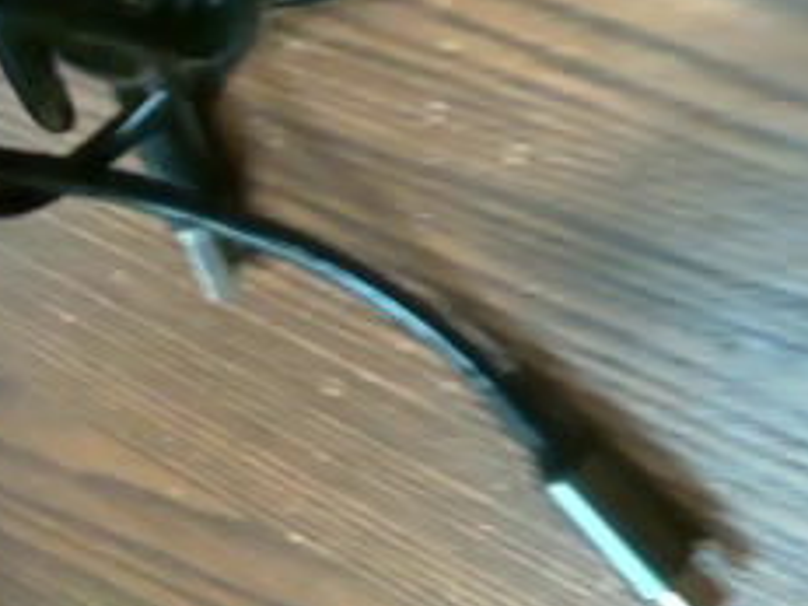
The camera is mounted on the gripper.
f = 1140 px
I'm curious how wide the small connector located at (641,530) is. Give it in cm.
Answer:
about 1.2 cm
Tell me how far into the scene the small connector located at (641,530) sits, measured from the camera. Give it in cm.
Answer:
about 16.0 cm
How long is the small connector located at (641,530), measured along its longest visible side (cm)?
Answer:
about 2.6 cm
